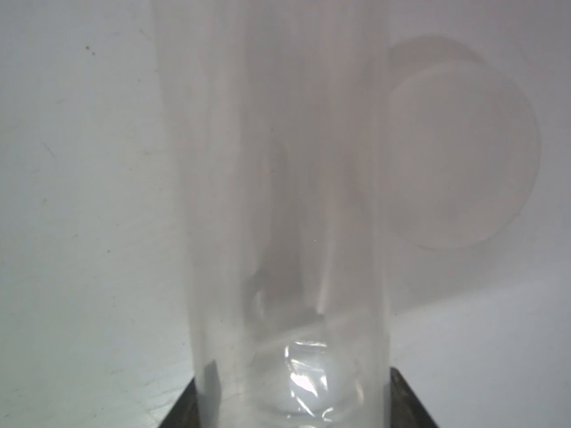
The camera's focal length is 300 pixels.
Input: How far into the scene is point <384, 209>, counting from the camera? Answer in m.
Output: around 0.108 meters
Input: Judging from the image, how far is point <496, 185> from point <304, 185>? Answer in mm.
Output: around 70 millimeters
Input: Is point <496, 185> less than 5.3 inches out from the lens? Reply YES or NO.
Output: YES
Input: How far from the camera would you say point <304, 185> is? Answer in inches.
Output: around 4.2 inches
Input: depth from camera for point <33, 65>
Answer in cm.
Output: around 10.5 centimeters
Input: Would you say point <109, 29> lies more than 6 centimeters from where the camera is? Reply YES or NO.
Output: YES
